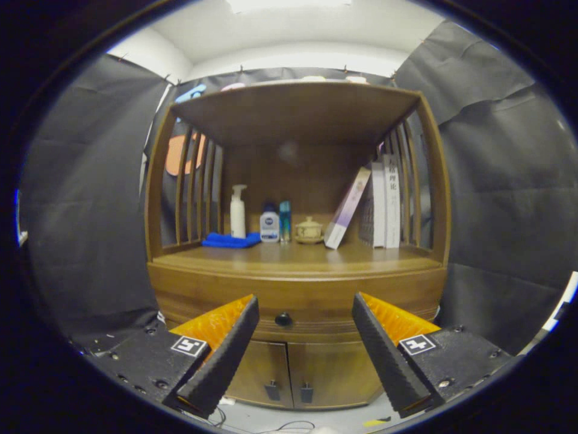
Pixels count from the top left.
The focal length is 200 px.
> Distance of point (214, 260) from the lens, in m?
Somewhere near 0.355 m.
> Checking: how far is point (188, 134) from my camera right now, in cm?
Looks like 42.6 cm.
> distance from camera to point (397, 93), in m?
Approximately 0.284 m.
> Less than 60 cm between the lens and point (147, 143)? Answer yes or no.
No
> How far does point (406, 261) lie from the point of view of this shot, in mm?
298 mm from the camera.
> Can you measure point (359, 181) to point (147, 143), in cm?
Roughly 139.6 cm in a straight line.
